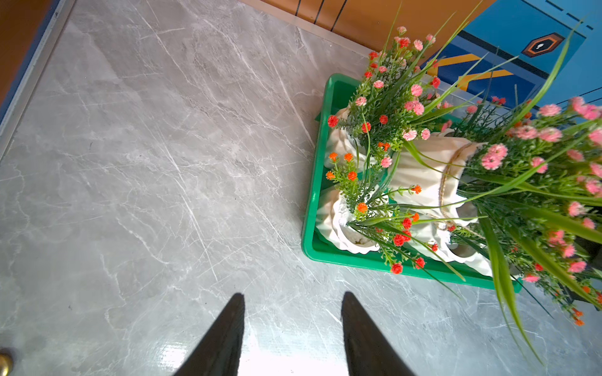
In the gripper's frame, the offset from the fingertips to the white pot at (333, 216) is 4.6 centimeters to the right, 5.9 centimeters down and 15.0 centimeters forward.
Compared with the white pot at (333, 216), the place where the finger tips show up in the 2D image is lower.
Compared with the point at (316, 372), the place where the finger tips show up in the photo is higher.
